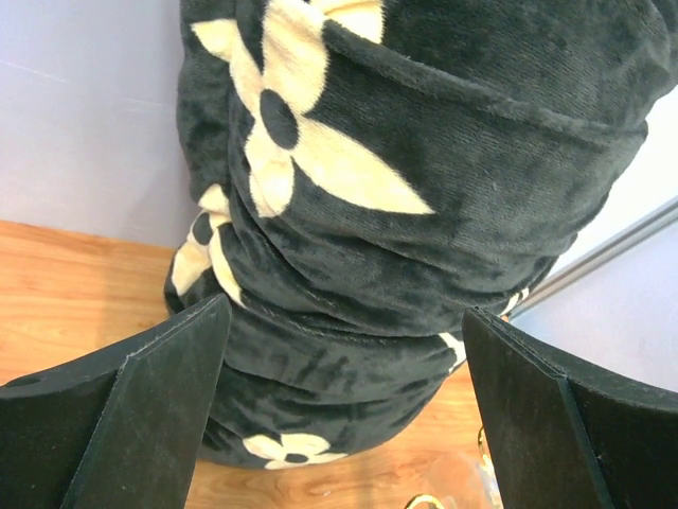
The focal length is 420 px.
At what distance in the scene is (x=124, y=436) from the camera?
0.081 meters

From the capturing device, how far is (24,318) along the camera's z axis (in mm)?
472

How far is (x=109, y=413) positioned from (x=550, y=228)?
10.64 inches

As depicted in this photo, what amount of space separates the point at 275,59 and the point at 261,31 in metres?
0.017

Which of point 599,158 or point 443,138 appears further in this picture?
point 599,158

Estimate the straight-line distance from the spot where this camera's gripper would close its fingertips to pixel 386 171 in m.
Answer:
0.108

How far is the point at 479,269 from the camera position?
28.3 cm

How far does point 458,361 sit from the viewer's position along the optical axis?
1.267 ft

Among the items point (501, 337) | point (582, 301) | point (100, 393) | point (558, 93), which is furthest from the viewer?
point (582, 301)

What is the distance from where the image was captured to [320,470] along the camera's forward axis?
0.545 meters

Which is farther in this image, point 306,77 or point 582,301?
point 582,301

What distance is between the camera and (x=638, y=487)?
6.2 centimetres

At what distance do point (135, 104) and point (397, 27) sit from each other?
332mm

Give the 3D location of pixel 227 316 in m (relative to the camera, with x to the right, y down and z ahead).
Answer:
(-0.043, 0.021, 0.152)

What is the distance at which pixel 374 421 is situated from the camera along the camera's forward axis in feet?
1.343

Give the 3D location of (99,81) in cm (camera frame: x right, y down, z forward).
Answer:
(-24.0, -17.3, 39.9)

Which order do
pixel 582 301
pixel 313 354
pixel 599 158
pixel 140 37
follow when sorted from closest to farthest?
pixel 599 158
pixel 313 354
pixel 140 37
pixel 582 301

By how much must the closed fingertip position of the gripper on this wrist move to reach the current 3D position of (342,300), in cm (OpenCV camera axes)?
(-0.1, 1.2, 15.4)

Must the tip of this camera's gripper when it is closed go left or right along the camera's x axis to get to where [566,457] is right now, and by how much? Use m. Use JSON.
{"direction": "right", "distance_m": 0.043}

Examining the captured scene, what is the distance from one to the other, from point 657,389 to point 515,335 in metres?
0.034

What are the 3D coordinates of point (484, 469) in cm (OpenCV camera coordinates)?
(23.1, 34.9, 68.0)

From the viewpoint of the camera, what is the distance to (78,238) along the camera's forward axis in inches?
21.95

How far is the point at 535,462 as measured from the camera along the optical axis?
3.57 inches

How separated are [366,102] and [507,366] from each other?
0.507ft

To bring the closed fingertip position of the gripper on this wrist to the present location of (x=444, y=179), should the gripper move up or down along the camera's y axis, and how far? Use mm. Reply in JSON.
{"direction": "up", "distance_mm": 63}

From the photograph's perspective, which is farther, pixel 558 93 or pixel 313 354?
pixel 313 354

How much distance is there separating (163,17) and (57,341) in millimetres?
373
